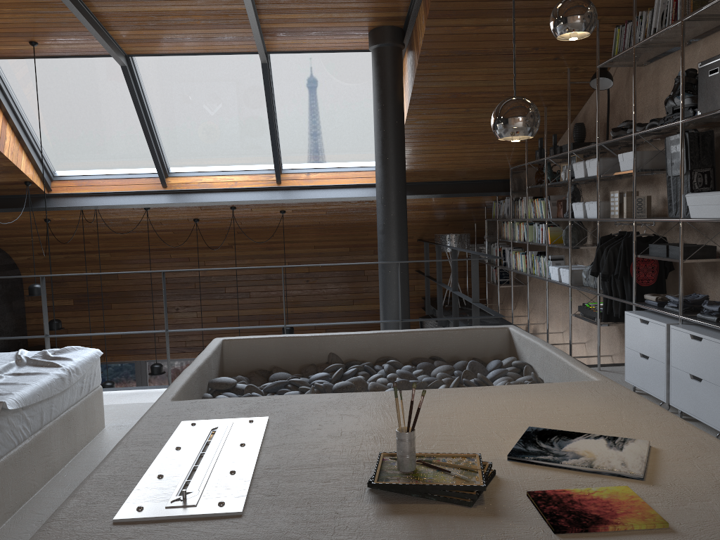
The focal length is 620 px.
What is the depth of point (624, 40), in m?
4.568
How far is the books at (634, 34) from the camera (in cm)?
435.0
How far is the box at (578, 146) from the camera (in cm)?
552.0
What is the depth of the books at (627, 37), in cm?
441.9
